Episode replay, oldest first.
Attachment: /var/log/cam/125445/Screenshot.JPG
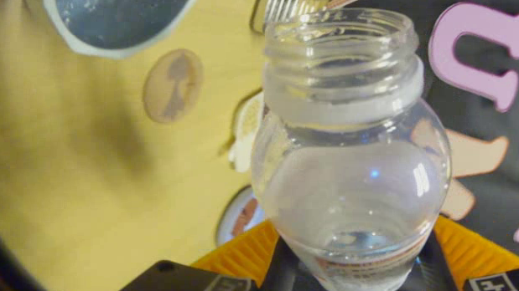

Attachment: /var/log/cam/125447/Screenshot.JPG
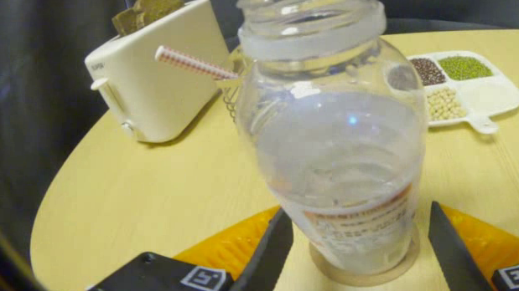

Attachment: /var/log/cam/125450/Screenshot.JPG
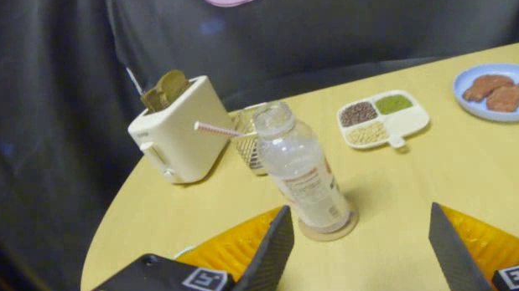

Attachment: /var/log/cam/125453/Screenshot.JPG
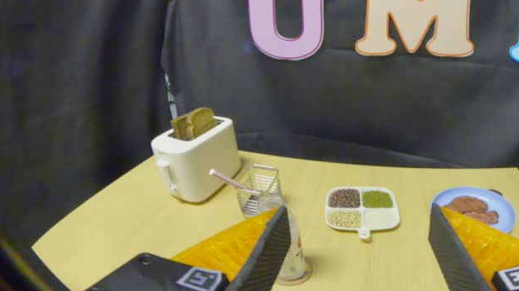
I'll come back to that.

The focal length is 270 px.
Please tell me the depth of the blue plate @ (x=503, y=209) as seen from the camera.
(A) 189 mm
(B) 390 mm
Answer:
B
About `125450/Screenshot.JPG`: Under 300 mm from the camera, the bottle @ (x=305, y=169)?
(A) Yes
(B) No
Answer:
A
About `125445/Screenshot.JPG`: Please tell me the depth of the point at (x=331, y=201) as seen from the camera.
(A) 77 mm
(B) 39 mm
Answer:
A
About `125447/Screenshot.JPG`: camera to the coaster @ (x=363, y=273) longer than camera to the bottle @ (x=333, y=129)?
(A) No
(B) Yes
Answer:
B
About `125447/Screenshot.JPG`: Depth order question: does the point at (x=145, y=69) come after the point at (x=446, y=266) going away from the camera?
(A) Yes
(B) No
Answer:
A
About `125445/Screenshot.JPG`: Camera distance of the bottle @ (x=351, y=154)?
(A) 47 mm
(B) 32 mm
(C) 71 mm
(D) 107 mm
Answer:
C
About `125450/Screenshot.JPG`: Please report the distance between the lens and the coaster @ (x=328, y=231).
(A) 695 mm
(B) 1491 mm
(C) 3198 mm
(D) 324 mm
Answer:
D
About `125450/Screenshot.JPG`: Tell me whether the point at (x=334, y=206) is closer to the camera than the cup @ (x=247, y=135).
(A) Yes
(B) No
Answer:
A
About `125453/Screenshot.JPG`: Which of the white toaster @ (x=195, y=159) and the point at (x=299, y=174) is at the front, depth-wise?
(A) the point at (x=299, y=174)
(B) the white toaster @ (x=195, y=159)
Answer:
B
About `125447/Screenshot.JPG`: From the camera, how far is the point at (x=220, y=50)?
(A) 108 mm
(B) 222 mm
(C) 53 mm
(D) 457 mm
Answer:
D
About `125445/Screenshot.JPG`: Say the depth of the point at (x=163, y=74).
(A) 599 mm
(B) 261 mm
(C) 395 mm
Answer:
B
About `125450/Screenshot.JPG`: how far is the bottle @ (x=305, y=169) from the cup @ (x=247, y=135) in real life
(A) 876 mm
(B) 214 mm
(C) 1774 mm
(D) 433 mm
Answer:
B
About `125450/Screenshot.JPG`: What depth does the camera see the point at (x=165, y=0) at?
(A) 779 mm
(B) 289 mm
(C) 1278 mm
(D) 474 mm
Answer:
A
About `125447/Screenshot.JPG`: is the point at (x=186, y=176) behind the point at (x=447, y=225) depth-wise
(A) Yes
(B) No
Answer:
A
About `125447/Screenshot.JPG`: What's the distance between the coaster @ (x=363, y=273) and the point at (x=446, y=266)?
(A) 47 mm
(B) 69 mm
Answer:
B
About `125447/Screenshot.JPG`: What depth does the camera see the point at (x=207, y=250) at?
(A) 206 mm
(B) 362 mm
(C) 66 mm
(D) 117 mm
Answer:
D
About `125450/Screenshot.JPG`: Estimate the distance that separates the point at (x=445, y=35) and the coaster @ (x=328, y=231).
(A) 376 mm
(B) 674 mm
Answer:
B
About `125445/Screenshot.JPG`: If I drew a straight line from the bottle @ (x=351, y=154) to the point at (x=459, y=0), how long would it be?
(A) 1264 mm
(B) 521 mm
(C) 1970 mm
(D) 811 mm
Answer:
D
